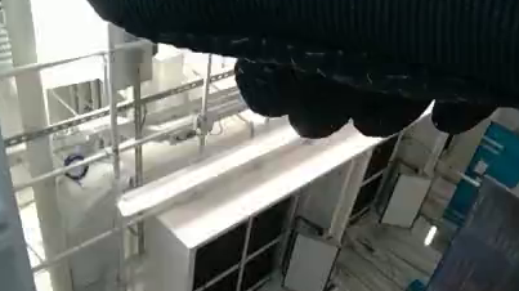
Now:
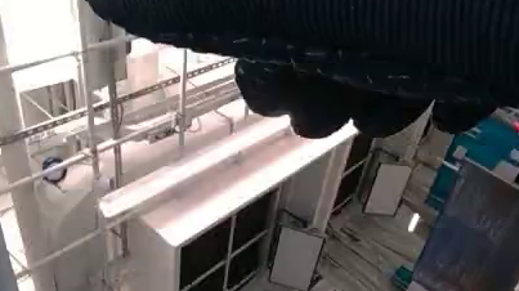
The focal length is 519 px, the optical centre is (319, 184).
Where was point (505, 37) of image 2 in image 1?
on the gripper
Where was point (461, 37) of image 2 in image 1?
on the gripper
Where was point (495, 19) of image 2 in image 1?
on the gripper
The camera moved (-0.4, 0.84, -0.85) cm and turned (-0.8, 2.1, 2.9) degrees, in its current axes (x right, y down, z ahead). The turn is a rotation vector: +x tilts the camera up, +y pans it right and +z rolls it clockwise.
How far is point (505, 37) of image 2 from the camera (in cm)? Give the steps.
Same point in image 1: it moves with the camera, so can't triangulate
Estimated depth ≈ 6.0 cm
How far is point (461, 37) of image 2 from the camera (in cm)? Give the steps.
Same point in image 1: it moves with the camera, so can't triangulate
Estimated depth ≈ 6.3 cm
